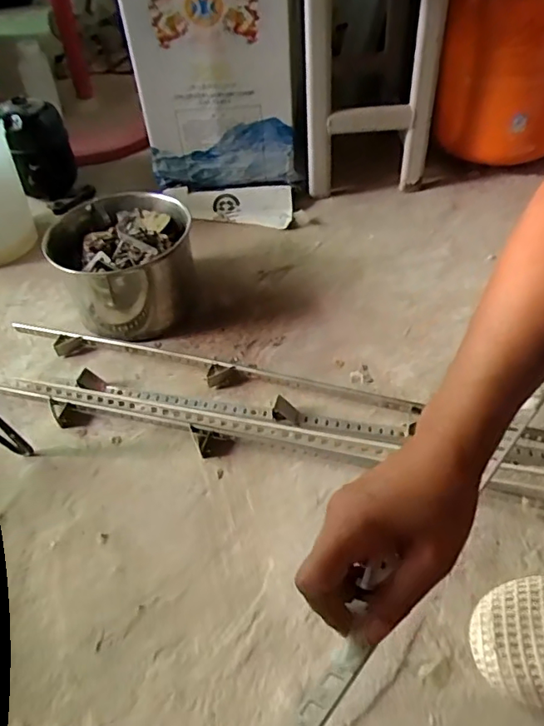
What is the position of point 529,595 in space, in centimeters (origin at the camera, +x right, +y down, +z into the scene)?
(21.9, 19.8, 47.1)

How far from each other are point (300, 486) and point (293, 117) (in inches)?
24.54

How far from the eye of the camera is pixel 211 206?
965 millimetres

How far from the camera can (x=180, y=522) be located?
0.57m

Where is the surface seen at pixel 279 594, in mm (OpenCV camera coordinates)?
(7, 217, 519)

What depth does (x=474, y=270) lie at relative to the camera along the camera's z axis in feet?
2.73

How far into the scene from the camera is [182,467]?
61.8cm

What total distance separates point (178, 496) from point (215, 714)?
20.9 centimetres

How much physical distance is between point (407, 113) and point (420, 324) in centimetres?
38.3

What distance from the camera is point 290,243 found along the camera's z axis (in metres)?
0.90

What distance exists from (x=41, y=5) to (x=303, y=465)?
1629 millimetres

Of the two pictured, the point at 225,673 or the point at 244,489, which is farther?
the point at 244,489

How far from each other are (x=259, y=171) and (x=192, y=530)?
645 mm

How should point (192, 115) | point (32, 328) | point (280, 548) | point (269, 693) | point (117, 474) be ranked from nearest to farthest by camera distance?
1. point (269, 693)
2. point (280, 548)
3. point (117, 474)
4. point (32, 328)
5. point (192, 115)

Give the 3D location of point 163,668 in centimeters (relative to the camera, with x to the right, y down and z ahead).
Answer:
(-9.4, 26.5, 47.9)

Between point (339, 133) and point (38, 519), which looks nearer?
point (38, 519)

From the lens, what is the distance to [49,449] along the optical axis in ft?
2.10

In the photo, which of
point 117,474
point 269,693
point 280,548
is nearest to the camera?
point 269,693

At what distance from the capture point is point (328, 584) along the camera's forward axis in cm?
31.0

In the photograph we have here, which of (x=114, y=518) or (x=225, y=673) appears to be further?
(x=114, y=518)

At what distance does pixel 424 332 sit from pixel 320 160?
384 millimetres

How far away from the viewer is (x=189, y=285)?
2.641 ft

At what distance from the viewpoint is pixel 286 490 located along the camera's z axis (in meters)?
0.60
